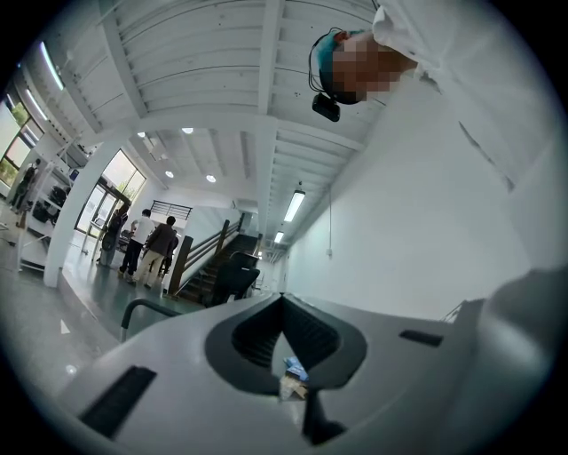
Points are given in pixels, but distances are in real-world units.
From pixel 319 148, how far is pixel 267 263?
5.146 metres

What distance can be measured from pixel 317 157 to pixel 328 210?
0.853 meters

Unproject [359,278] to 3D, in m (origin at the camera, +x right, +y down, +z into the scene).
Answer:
(0.692, 0.460, 1.070)

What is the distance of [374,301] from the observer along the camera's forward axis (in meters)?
0.812

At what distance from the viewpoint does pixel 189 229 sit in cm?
248.7

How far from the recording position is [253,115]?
46.50 inches

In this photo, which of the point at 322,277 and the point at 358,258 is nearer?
the point at 358,258

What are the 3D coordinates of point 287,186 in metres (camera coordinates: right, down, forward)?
(0.094, -0.803, 2.522)

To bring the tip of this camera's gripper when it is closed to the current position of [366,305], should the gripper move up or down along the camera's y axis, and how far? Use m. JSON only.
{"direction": "down", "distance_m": 0.568}

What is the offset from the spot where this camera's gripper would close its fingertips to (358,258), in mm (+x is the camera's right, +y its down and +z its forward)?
(708, 238, 1056)

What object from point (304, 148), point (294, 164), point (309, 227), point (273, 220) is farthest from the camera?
point (273, 220)

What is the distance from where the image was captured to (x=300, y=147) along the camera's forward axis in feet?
5.557

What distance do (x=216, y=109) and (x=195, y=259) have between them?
2.973 m

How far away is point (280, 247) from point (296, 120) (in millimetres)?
4558

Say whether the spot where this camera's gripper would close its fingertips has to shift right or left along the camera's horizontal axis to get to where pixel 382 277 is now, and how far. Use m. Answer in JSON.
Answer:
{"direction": "right", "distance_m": 0.717}

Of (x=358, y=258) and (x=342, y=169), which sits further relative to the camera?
(x=342, y=169)

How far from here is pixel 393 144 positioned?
84.2 centimetres

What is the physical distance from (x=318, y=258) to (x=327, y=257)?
37.2cm

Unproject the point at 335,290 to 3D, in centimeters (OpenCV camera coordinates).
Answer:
(61.1, 72.4, 141.0)

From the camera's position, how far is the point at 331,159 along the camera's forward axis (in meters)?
1.759

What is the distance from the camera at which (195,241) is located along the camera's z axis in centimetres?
277.6

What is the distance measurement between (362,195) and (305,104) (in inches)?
46.18

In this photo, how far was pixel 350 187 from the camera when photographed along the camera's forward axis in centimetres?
156.4

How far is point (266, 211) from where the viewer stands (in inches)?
128.64

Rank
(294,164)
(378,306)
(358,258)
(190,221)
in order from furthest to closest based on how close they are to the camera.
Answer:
1. (190,221)
2. (294,164)
3. (358,258)
4. (378,306)

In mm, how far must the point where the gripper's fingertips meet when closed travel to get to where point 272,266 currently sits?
6024

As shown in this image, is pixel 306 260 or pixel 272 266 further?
pixel 272 266
